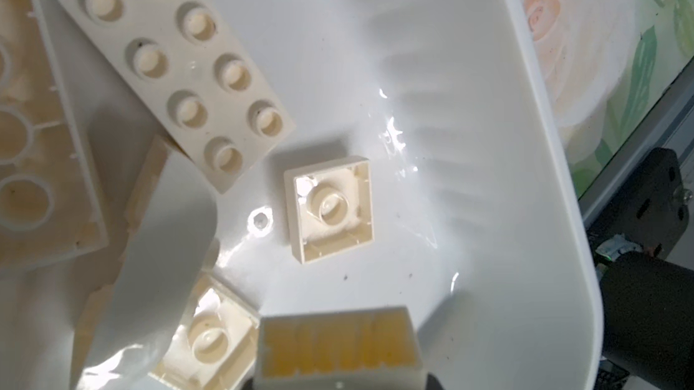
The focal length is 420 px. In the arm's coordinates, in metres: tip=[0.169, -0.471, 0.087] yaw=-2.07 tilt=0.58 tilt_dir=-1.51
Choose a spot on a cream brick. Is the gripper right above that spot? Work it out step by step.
Cream brick: at (339, 342)
Where the gripper would land: (337, 388)
Gap right in the picture: about -0.005 m
Gap up in the picture: about 0.017 m
Picture right, in the arm's axes = (cos(yaw), sin(yaw)) = (cos(-2.07), sin(-2.07)) = (-0.479, -0.878)
Picture up, in the arm's axes = (-sin(yaw), cos(yaw)) = (0.878, -0.479)
Move = gap right * picture right + gap up * picture up = -0.005 * (-0.479, -0.878) + 0.017 * (0.878, -0.479) = (0.017, -0.004) m
Goal = tip + move = (0.169, -0.471) + (0.017, -0.004) = (0.186, -0.475) m
Distance to move = sqrt(0.017^2 + (-0.004)^2) = 0.017 m
Lined up (within 0.02 m)? 0.017 < 0.02, so yes
